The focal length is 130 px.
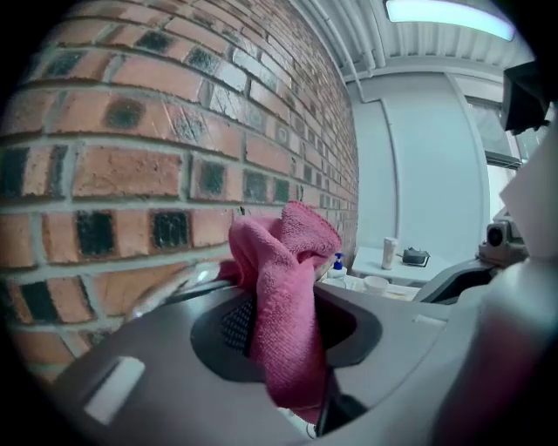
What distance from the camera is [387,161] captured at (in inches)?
38.40

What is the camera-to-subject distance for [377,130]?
0.988 meters

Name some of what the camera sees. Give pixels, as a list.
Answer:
- shiny spout (164, 293)
- cloth (283, 300)

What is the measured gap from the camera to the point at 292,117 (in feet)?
0.869

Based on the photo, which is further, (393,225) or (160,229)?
(393,225)

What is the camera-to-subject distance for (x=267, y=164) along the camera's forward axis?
218 millimetres

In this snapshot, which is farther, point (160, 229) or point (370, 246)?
point (370, 246)

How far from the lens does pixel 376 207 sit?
1072 millimetres

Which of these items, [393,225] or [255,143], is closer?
[255,143]

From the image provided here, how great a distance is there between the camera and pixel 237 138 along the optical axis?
167 mm

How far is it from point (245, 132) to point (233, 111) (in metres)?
0.038

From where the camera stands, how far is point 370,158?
1.060 metres

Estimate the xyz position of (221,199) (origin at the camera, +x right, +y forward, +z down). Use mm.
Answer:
(-75, 161, -27)

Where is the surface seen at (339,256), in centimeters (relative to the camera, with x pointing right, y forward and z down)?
(20.0, 41.6, 12.2)

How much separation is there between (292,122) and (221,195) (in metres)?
0.248

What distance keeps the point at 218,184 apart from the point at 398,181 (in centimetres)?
140.2

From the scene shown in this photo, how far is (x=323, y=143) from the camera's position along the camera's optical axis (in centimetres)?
41.6

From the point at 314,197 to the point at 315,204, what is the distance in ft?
0.071
